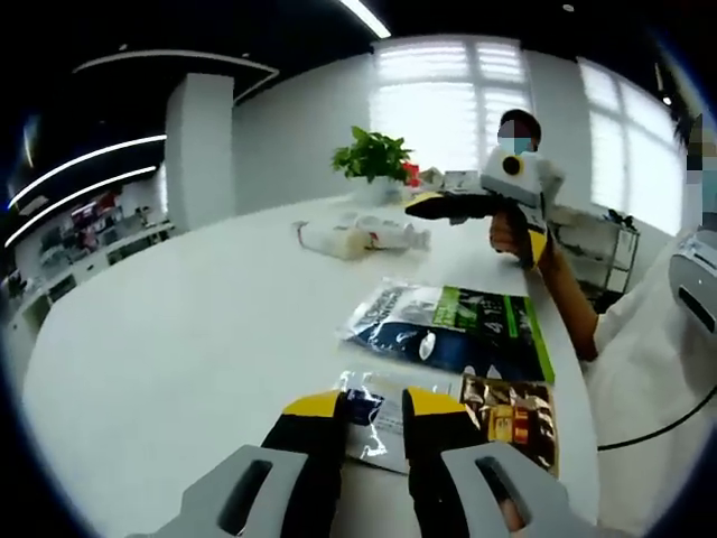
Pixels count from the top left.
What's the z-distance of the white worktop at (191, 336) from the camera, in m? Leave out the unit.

0.168

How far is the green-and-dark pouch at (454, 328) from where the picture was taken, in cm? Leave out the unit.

17.4

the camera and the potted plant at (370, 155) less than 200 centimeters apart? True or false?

true

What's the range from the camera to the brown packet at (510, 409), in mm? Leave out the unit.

102

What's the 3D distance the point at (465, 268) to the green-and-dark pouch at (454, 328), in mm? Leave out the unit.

144

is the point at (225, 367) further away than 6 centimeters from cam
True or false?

true

